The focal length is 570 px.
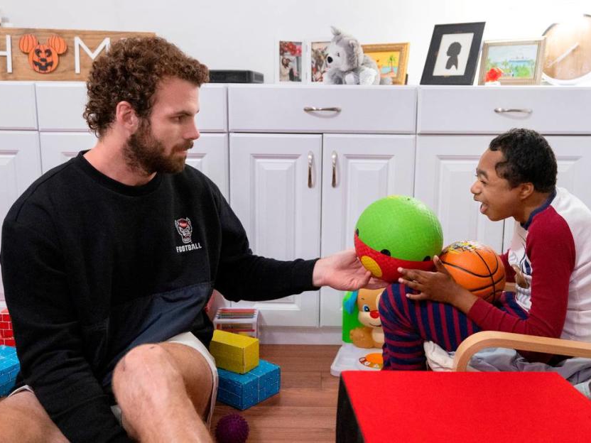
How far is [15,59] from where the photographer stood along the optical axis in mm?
2499

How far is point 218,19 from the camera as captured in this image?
289cm

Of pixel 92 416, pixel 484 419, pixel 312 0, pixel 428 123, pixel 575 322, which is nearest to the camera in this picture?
pixel 484 419

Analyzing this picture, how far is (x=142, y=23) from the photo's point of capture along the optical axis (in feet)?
9.55

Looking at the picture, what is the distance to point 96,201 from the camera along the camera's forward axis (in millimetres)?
1394

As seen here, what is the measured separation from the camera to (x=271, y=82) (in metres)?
2.93

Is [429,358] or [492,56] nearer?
[429,358]

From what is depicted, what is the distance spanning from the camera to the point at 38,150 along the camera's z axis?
8.00 feet

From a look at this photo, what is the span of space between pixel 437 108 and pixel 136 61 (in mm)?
1357

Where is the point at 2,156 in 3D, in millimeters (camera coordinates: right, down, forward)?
(-1258, -279, 2457)

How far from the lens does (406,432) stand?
0.95 meters

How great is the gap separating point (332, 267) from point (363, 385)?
624mm

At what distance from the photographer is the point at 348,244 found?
2476 mm

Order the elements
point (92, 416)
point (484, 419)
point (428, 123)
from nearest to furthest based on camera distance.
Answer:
1. point (484, 419)
2. point (92, 416)
3. point (428, 123)

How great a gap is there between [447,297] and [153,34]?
171 cm

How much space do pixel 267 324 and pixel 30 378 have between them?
1.41 m

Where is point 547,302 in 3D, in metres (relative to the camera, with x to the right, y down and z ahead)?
(0.63, 0.20, 1.41)

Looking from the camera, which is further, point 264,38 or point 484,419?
point 264,38

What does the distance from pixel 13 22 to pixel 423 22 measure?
2075 millimetres

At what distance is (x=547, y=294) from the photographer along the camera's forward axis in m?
1.40

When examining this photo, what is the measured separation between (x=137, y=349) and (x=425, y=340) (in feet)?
2.62

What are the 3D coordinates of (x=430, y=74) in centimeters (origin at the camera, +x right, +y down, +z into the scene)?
(59, -65, 248)

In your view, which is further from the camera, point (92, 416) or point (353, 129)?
point (353, 129)
